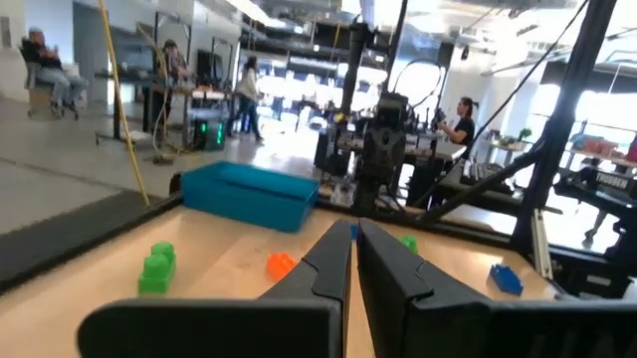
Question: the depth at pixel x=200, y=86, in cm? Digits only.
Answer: 444

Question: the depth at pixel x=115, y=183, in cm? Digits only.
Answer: 297

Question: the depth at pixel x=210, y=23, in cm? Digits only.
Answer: 465

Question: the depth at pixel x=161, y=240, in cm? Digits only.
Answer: 49

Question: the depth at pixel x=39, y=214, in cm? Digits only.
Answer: 220

